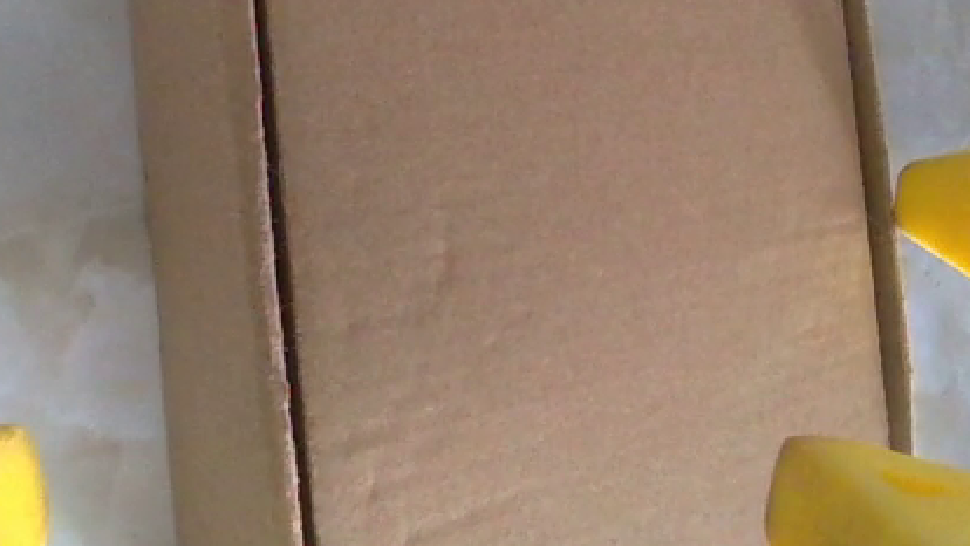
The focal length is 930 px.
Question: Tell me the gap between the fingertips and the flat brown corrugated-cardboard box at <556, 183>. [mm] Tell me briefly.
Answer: roughly 72 mm

